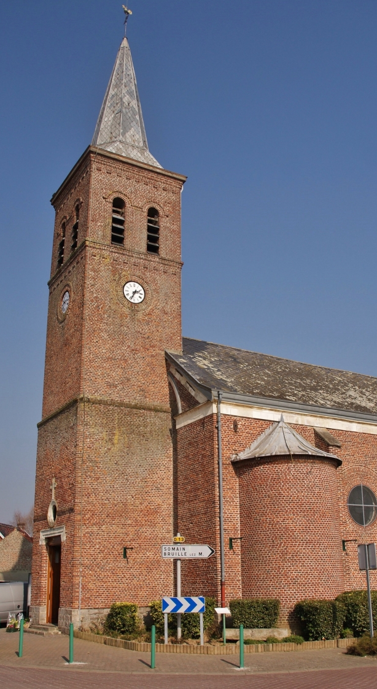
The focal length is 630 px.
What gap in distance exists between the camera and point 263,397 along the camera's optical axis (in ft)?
69.9

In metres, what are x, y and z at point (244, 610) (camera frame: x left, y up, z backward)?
(-1.52, -7.22, -17.03)

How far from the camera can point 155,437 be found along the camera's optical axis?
2205 cm

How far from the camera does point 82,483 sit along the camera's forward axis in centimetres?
2021

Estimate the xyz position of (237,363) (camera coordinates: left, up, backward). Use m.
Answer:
(-1.97, -0.76, -25.21)

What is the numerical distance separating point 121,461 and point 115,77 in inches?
741

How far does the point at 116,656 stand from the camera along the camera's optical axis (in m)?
15.0

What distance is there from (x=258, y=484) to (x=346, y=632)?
466cm

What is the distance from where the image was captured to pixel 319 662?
13895 millimetres

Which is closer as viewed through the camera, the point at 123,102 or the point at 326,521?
the point at 326,521

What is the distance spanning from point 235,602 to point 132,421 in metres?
7.12

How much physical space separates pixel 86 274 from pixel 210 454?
811cm

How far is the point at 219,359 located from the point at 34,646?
40.2ft

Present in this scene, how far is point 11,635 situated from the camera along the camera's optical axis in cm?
2019

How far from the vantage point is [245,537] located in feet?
62.0

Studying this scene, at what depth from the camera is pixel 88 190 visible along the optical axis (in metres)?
24.5

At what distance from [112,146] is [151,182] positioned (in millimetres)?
2585

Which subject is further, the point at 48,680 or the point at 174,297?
the point at 174,297

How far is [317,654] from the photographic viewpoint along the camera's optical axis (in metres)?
15.0

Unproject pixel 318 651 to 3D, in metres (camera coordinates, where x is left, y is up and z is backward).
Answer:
(-3.23, -7.65, -15.58)

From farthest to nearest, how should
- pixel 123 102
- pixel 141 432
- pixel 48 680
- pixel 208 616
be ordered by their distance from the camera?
pixel 123 102, pixel 141 432, pixel 208 616, pixel 48 680

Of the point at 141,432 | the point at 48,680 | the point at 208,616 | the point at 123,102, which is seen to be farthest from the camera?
the point at 123,102
